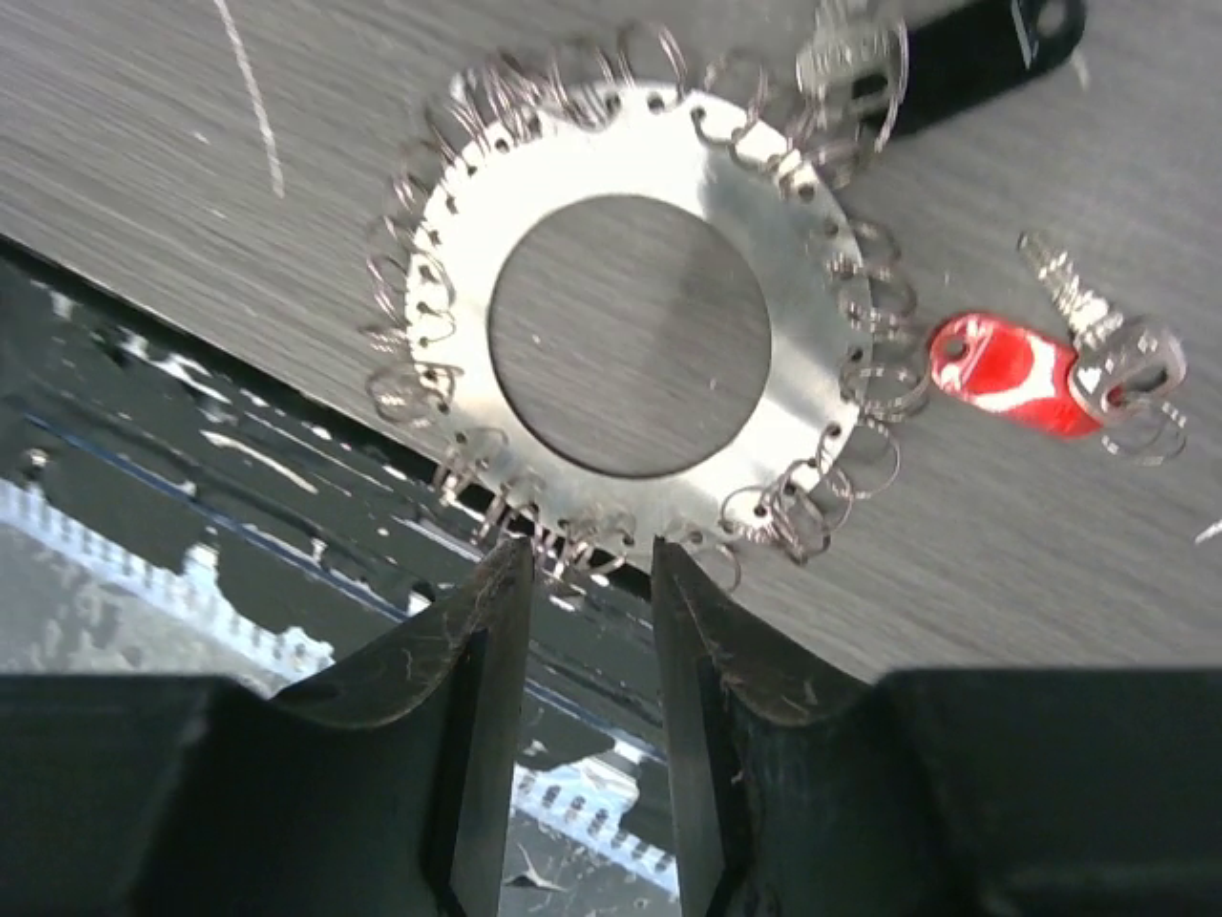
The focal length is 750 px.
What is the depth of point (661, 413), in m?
0.228
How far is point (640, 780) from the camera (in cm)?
29.0
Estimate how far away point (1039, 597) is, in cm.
21.8
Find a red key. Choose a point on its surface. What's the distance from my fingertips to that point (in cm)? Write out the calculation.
Where the fingertips would meet: at (589, 557), depth ≈ 14.9 cm
Red key: at (995, 363), depth ≈ 19.3 cm
Forward = object depth - fingertip depth = 19.3 - 14.9 = 4.4 cm
Right of the fingertips ≈ 10.4 cm
Down from the fingertips ≈ -4.5 cm
Distance = √(forward² + right² + down²) = √(4.4² + 10.4² + (-4.5)²) = 12.2 cm
